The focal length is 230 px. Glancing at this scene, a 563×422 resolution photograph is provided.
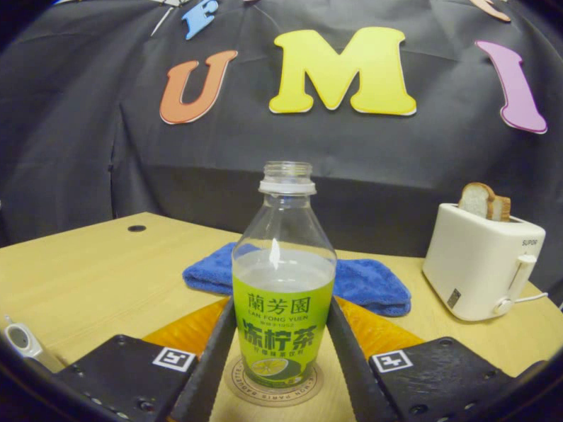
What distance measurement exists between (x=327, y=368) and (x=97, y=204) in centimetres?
105.6

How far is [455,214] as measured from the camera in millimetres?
298

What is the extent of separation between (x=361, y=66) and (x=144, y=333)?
0.725m

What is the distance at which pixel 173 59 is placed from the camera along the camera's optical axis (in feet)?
2.184

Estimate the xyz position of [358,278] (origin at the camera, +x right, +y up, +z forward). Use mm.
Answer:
(128, -129, 348)

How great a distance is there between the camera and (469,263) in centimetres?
22.9

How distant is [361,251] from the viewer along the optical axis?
0.523m

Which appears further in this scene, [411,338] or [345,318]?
[345,318]

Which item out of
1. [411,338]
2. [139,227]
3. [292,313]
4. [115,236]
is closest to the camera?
[411,338]

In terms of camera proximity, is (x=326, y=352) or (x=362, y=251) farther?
(x=362, y=251)

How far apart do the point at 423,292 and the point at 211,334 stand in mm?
394

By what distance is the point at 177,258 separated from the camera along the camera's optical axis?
1.455 ft

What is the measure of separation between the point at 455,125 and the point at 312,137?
346mm

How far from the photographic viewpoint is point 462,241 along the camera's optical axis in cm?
26.0

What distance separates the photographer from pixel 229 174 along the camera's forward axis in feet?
1.968

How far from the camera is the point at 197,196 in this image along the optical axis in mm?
660

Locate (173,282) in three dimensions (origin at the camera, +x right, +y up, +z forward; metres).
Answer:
(-0.188, -0.143, 0.348)

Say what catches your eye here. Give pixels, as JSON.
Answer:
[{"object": "white toaster", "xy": [482, 260]}, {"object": "water bottle", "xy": [284, 296]}, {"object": "round coaster", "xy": [273, 391]}, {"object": "teapot", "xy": [22, 338]}]
